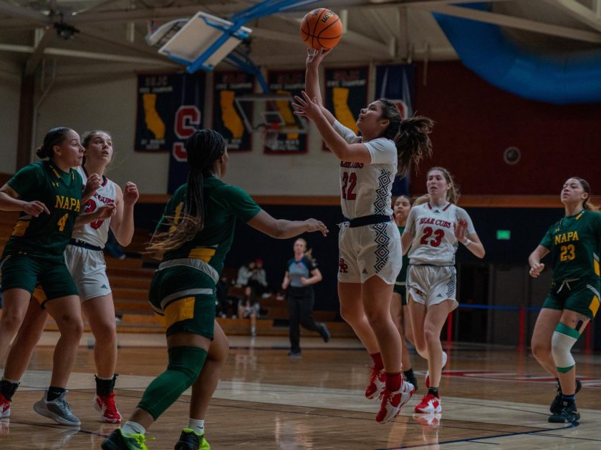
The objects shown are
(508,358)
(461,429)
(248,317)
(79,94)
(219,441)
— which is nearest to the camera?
(219,441)

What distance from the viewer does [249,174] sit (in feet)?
74.4

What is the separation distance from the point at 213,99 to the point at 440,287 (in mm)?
16619

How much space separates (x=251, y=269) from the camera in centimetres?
2202

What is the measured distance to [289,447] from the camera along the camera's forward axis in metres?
4.70

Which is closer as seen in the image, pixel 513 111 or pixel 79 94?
pixel 513 111

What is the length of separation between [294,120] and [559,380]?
15416 millimetres

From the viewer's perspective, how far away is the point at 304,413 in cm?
622

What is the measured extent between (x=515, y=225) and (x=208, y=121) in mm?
8289

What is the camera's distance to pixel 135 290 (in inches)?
796

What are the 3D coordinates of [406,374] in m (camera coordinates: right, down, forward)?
(1.00, 1.42, 8.24)

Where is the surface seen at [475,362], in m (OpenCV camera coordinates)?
(2.92, 2.30, 14.55)

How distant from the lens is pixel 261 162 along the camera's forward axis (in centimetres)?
2255

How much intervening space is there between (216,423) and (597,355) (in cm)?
1564

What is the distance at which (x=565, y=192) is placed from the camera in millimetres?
7135

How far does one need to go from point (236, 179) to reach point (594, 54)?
951 centimetres

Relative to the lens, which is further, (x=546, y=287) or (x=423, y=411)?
(x=546, y=287)

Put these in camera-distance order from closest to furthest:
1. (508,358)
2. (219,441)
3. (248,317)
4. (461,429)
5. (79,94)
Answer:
1. (219,441)
2. (461,429)
3. (508,358)
4. (248,317)
5. (79,94)

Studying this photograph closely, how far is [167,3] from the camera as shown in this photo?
64.7 ft

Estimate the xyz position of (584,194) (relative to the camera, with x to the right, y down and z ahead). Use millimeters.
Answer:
(2337, -248, 7165)

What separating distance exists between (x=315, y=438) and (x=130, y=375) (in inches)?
171

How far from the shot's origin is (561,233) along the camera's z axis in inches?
279

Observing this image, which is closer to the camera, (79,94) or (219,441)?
(219,441)
